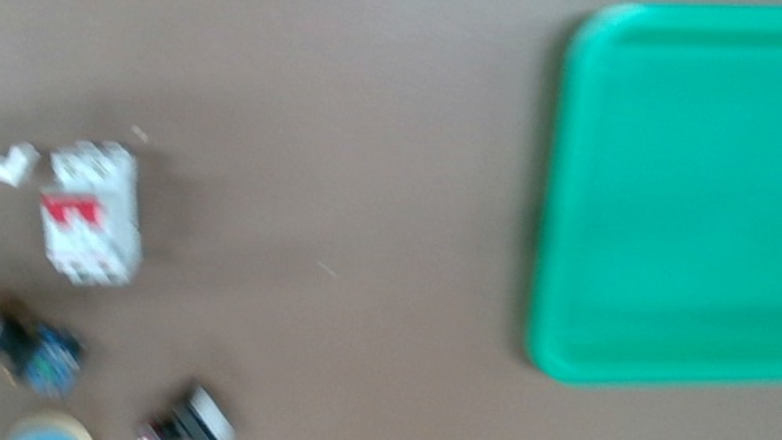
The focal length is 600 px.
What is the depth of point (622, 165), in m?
0.42
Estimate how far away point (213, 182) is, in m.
0.41
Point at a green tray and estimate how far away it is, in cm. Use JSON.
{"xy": [675, 266], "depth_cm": 45.0}
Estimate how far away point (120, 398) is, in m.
0.46
